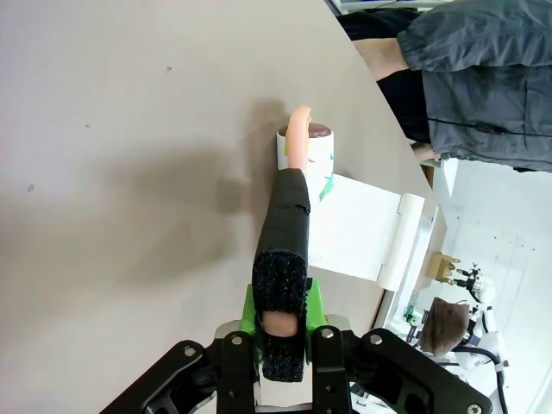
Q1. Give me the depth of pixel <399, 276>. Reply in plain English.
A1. From the viewpoint of this photo, pixel <399, 276> is 0.325 m away.

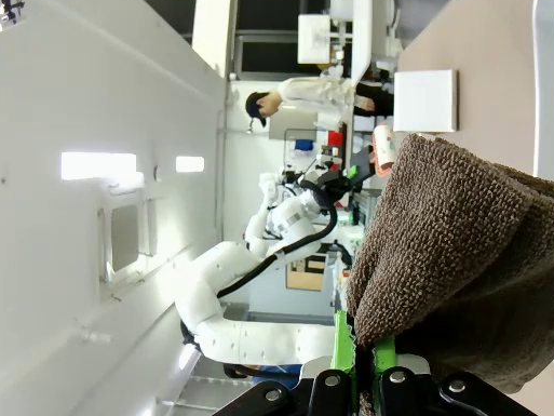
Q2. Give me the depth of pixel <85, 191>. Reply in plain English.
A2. From the viewpoint of this photo, pixel <85, 191> is 2.406 m away.

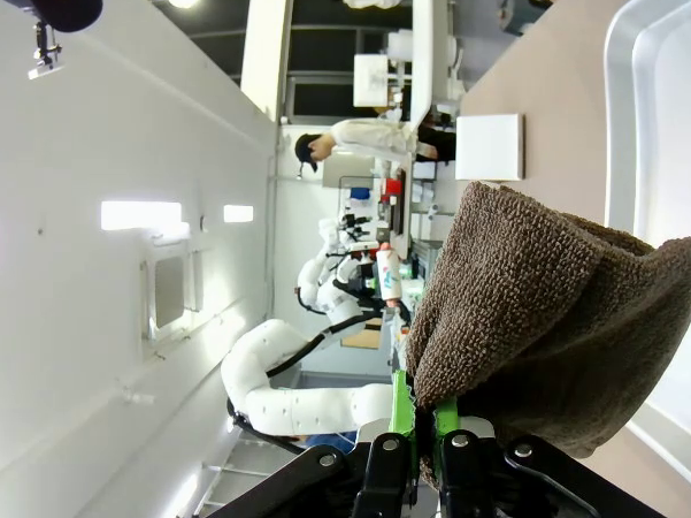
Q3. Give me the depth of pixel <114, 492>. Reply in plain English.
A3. From the viewpoint of this photo, pixel <114, 492> is 1.994 m away.

